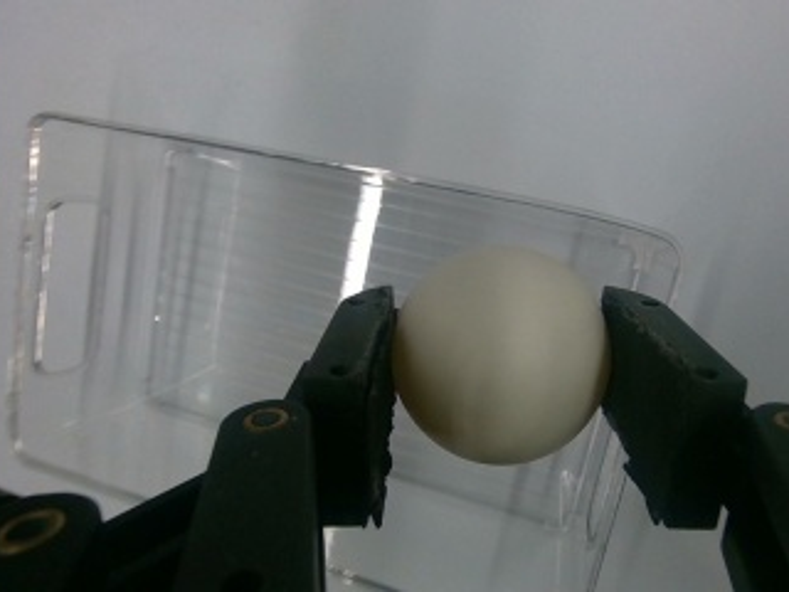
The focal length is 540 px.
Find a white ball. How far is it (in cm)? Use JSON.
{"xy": [499, 344], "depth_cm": 7.9}
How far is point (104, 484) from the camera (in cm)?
34.7
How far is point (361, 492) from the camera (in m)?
0.072
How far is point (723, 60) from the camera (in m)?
0.234
